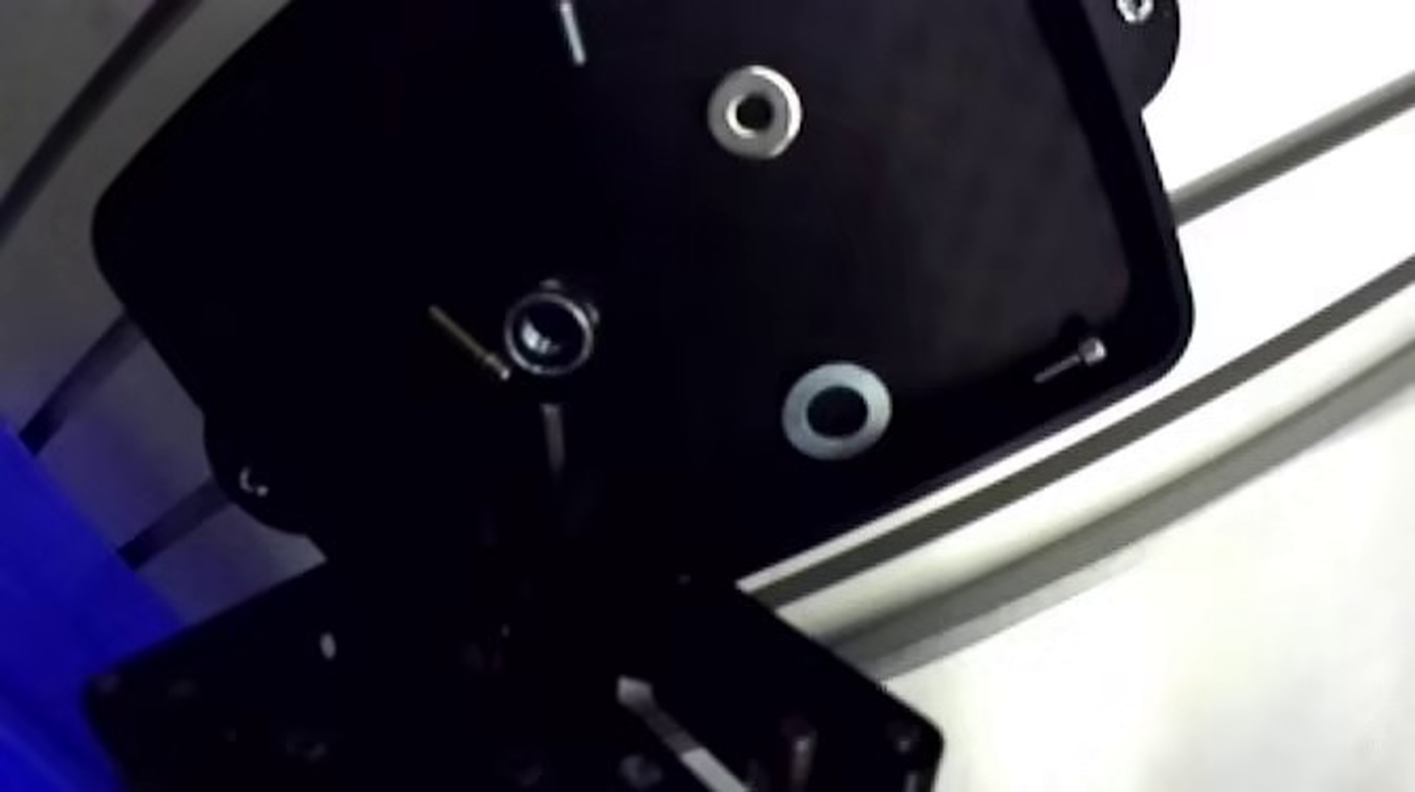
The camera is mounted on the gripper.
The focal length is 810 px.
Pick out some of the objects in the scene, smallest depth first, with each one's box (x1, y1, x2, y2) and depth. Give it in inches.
silver metal washer: [708, 65, 804, 160], 5.5 in
black plastic tray: [95, 0, 1190, 575], 6.2 in
silver screw: [1034, 337, 1108, 383], 6.2 in
silver metal washer: [781, 362, 893, 461], 6.8 in
blue plastic object: [0, 425, 179, 792], 7.1 in

